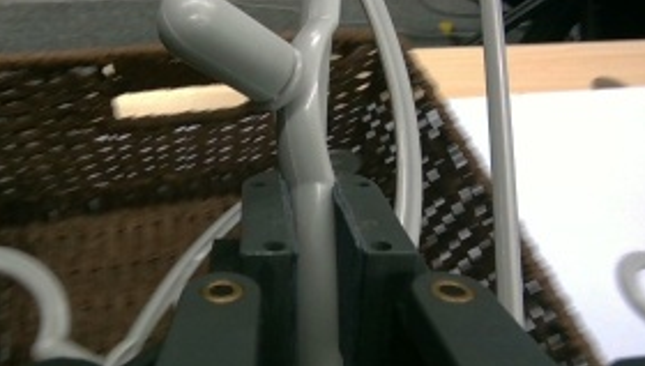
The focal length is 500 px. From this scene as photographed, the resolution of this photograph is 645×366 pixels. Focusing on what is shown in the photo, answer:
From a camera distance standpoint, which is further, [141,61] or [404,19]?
[404,19]

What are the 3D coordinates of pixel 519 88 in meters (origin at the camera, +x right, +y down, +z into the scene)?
(0.210, -0.102, 0.564)

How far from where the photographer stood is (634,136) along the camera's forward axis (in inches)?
20.25

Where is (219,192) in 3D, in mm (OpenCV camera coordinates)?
(-74, 7, 352)

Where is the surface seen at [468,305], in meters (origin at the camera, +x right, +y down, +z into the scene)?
(0.018, 0.015, 0.065)

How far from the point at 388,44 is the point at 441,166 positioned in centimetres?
11.1

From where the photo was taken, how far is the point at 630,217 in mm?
443

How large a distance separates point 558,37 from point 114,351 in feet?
5.703

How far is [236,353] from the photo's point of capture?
57 millimetres

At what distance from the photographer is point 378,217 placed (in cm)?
8.3

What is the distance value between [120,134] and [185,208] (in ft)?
0.228

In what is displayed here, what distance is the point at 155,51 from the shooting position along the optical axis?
26.0 centimetres

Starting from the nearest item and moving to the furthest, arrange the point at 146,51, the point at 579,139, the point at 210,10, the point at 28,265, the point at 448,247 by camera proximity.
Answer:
the point at 210,10, the point at 28,265, the point at 146,51, the point at 448,247, the point at 579,139

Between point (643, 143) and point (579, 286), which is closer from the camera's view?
point (579, 286)

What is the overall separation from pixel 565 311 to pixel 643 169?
0.332m

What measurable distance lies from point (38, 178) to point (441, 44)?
163.2cm

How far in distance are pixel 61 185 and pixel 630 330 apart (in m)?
0.401

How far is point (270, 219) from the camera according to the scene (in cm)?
8.3

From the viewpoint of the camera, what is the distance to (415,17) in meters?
1.827

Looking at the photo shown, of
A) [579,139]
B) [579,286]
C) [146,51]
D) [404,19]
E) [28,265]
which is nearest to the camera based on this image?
[28,265]

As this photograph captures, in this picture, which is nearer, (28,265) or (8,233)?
(28,265)

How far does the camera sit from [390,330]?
76 mm

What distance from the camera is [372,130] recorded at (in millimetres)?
347
